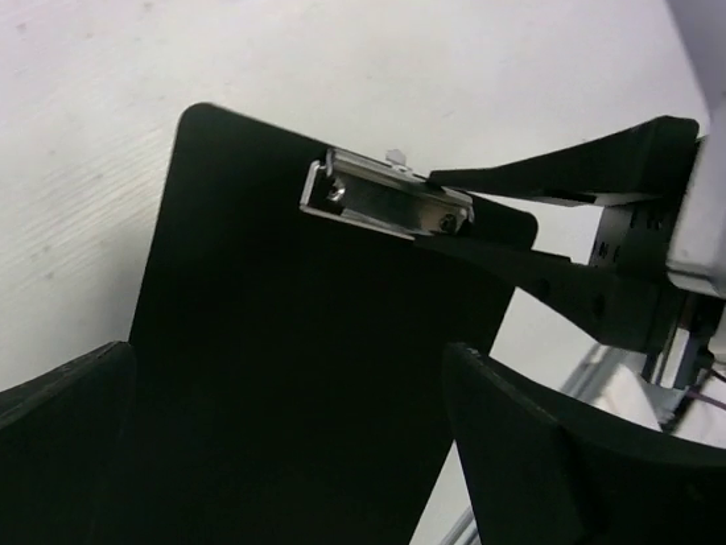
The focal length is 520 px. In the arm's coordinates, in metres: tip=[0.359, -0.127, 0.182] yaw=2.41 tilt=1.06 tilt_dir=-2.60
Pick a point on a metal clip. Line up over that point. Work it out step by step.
Metal clip: at (351, 189)
Spot straight below the gripper: (198, 352)
Offset right in the picture ≈ 0.058 m
Offset up in the picture ≈ 0.072 m
Picture right, in the arm's axes = (cos(yaw), sin(yaw)) = (cos(2.41), sin(2.41)) = (-0.744, 0.668)
Picture up, in the arm's axes = (-sin(yaw), cos(yaw)) = (-0.668, -0.744)
Move = offset right · picture right + offset up · picture up = 0.058 · (-0.744, 0.668) + 0.072 · (-0.668, -0.744) = (-0.091, -0.015) m
New position = tip + move = (0.359, -0.127) + (-0.091, -0.015) = (0.268, -0.142) m
Length of the move = √((-0.091)² + (-0.015)²) = 0.092 m
Already lined up (within 0.02 m)? 0.092 ≥ 0.02, so no
